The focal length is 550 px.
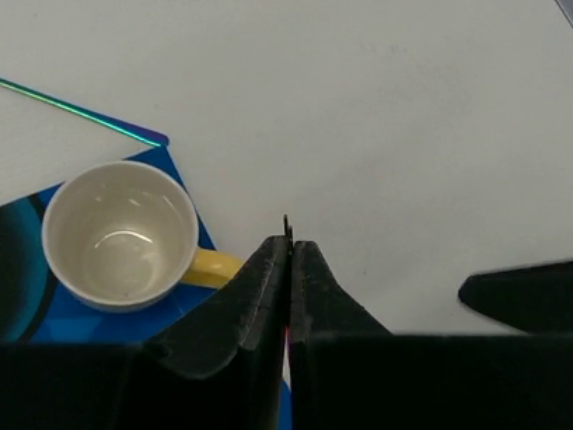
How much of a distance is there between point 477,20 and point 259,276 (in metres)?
0.540

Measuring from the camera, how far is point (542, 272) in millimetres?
181

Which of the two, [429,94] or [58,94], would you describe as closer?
[58,94]

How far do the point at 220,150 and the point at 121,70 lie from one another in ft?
0.329

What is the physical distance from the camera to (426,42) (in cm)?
53.2

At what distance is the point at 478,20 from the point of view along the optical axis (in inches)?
22.11

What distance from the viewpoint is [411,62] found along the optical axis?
520 mm

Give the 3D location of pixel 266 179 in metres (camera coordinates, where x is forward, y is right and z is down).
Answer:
(0.442, -0.015, -0.029)

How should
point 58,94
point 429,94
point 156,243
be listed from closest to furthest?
point 156,243
point 58,94
point 429,94

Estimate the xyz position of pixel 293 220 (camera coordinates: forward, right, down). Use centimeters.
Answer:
(43.9, 0.6, 0.4)

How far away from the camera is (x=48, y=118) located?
40.6 centimetres

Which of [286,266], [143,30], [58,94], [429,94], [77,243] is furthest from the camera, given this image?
[429,94]

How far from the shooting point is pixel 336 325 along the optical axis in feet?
0.285

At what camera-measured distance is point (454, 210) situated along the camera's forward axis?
486mm

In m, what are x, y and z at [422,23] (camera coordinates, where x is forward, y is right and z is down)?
(0.538, 0.138, -0.194)

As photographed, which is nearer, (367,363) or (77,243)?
(367,363)

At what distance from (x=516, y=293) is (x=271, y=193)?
27.2 centimetres

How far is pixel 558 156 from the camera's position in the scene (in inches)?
21.31

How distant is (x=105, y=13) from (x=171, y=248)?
216 millimetres

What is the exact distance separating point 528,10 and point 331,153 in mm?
318

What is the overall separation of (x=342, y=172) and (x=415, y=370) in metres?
0.436

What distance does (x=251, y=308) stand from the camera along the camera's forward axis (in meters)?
0.096
